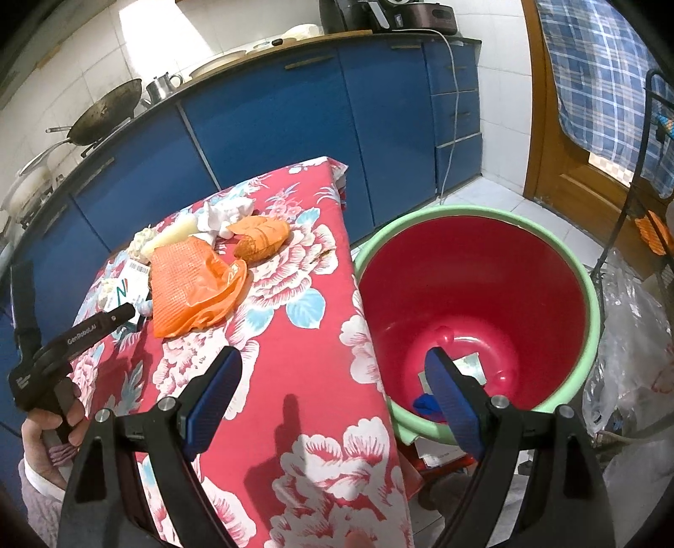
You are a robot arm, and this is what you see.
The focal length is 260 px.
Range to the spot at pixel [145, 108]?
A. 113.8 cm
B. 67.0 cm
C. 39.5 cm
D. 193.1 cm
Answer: B
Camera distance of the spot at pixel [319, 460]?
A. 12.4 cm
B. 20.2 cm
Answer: A
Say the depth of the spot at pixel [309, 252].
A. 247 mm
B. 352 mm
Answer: A
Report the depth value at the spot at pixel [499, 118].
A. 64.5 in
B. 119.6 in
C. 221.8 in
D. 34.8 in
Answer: D
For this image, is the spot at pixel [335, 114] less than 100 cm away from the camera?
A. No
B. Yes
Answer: B
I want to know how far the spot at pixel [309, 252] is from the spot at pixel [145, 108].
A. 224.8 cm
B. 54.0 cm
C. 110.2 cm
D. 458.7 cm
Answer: C
